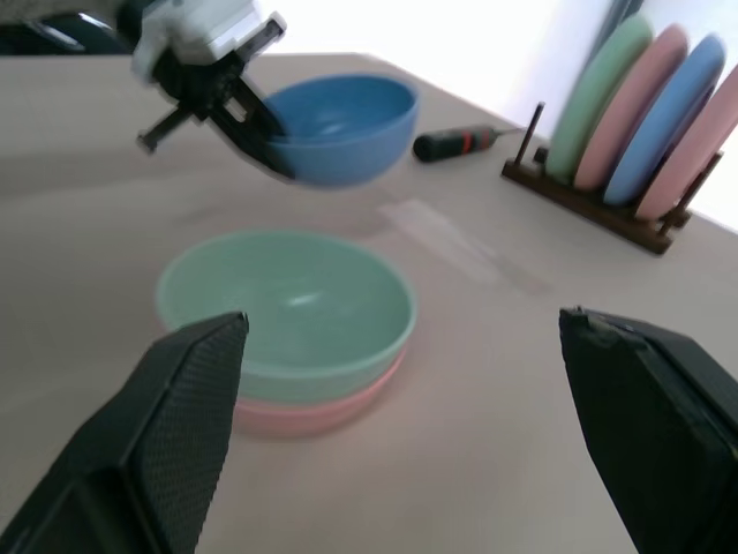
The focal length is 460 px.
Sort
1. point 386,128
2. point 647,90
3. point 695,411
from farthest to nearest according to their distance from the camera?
1. point 647,90
2. point 386,128
3. point 695,411

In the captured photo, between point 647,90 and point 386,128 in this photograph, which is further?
point 647,90

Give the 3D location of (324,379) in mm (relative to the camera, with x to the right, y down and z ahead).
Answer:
(-17, 45, 202)

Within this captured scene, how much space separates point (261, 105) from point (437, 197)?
9.63 inches

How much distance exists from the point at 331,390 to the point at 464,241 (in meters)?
0.27

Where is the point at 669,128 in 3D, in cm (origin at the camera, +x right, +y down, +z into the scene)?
(29.5, -14.3, 43.6)

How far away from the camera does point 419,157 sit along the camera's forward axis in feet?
1.88

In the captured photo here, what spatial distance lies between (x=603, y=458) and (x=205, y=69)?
0.975ft

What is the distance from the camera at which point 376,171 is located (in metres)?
0.33

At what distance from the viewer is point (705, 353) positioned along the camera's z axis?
0.07 metres

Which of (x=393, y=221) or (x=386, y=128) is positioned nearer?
(x=386, y=128)

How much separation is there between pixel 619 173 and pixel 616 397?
478 millimetres

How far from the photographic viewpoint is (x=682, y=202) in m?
0.47

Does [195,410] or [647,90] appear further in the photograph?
[647,90]

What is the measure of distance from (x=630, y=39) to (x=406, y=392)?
44.2cm

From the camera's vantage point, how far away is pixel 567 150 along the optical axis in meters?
0.51

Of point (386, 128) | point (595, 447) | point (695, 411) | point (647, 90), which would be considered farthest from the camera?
point (647, 90)

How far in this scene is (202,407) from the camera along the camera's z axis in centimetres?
7.5

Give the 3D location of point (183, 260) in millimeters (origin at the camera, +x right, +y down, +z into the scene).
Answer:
(-98, -9, 248)

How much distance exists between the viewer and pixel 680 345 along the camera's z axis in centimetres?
7.1

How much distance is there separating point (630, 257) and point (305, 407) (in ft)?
1.41

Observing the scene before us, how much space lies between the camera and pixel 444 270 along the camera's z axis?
1.312 ft

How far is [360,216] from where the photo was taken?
43.8 centimetres
